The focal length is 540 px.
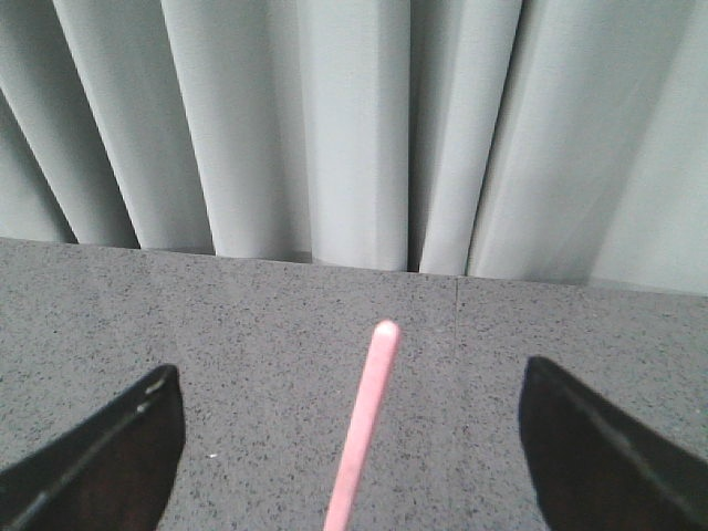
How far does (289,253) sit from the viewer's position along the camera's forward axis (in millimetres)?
555

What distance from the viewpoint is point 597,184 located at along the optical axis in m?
0.450

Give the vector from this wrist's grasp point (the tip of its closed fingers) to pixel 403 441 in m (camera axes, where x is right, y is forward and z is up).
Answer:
(0.032, 0.251, -0.095)

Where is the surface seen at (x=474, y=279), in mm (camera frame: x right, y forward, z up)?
(111, 492, -24)

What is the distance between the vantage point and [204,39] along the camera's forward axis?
0.399m

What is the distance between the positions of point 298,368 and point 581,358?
21.6 centimetres

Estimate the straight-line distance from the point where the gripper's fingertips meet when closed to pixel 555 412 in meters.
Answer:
0.039

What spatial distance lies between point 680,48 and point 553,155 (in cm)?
11.0

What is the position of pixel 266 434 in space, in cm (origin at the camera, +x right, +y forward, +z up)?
(-5.8, 37.4, -12.4)

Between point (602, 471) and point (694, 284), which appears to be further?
point (694, 284)

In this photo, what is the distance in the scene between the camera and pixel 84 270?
52.0 cm

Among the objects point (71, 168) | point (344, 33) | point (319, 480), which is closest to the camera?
point (319, 480)

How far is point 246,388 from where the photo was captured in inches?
15.96

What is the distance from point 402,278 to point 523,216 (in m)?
0.120

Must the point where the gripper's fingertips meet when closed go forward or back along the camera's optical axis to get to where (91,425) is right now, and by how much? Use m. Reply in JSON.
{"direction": "back", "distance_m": 0.032}

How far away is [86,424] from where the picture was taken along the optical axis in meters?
0.085

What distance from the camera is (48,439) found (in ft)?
1.242

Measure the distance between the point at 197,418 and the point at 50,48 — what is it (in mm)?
330

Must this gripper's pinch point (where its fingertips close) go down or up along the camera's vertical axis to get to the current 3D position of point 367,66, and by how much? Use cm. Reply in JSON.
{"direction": "up", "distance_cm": 16.5}

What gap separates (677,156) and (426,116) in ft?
0.651

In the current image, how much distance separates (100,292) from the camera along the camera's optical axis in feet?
1.624

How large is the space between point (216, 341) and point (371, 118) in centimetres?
21.6

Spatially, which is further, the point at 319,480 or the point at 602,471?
the point at 319,480

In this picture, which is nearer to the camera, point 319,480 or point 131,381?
point 319,480

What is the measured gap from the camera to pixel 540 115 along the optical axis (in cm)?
38.9

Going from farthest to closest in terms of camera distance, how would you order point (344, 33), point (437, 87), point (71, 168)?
1. point (71, 168)
2. point (437, 87)
3. point (344, 33)

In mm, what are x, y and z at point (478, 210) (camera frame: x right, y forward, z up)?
(108, 462, 35)
